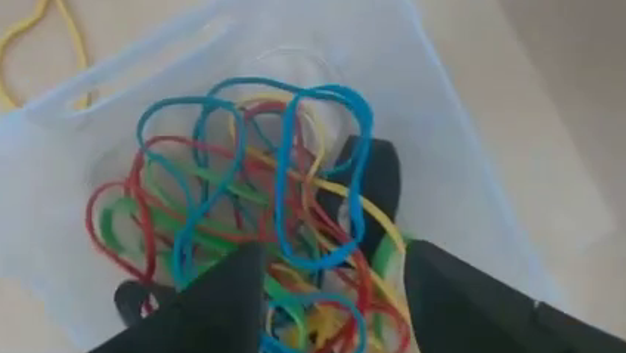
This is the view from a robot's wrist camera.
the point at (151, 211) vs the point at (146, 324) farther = point at (151, 211)
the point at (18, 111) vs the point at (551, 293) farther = point at (551, 293)
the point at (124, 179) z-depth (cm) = 19.8
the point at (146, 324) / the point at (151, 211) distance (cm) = 13.2
